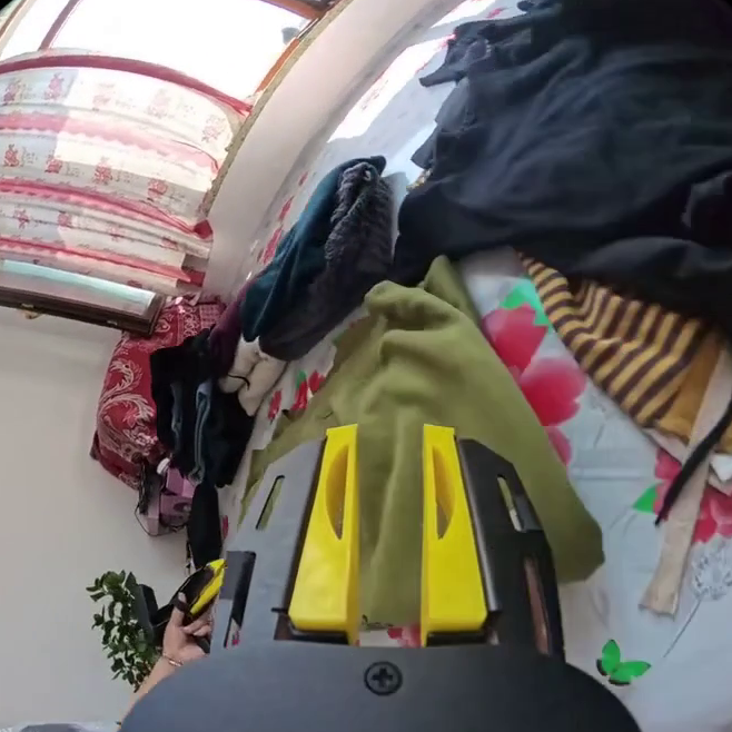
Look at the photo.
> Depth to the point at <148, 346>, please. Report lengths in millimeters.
roughly 1271 millimeters
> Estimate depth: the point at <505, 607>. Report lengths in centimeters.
roughly 4.9 centimeters
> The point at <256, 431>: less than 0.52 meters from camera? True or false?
false
